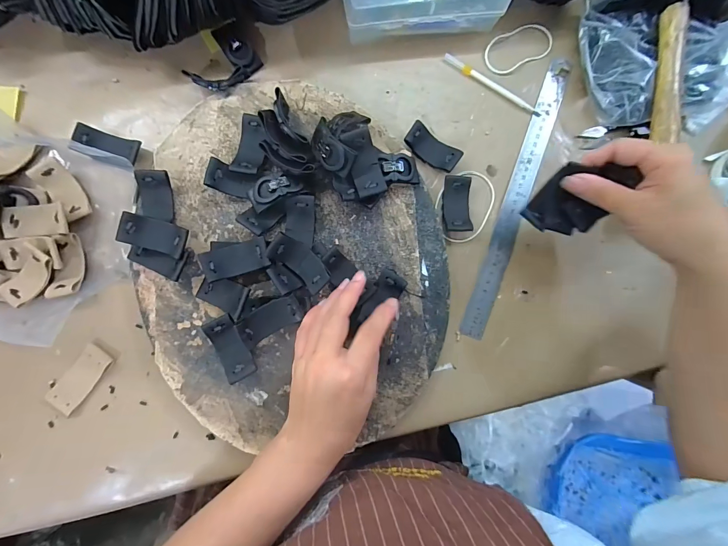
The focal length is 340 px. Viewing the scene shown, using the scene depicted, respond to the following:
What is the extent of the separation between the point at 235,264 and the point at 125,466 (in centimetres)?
21.0

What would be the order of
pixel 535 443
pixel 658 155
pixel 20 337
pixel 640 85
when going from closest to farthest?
pixel 658 155
pixel 20 337
pixel 640 85
pixel 535 443

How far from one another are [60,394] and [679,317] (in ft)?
1.762

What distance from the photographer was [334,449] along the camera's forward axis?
26.9 cm

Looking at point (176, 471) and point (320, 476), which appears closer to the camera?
point (320, 476)

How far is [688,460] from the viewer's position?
11.45 inches

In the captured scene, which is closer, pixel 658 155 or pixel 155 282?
pixel 658 155

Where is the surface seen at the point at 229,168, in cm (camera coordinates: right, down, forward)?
(-12.2, -9.5, 30.5)

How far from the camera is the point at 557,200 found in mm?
291

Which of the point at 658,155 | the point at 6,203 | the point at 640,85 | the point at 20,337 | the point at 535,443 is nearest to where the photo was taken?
the point at 658,155

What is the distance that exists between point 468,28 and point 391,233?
0.759ft

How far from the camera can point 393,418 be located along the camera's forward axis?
1.040ft

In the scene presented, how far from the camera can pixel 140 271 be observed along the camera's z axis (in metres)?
0.309

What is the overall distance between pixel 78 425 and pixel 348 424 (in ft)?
0.836

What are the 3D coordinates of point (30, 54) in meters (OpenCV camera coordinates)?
(-0.323, -0.211, 0.327)

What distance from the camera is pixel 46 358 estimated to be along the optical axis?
30.5 cm

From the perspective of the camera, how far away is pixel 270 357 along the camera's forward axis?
0.313m

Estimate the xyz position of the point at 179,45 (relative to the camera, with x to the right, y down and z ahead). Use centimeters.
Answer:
(-18.3, -22.6, 33.4)

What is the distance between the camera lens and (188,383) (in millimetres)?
305

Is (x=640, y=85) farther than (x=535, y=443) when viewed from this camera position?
No

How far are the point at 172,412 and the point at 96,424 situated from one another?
0.218ft

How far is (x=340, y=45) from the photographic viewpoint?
1.145ft

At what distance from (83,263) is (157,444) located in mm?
181
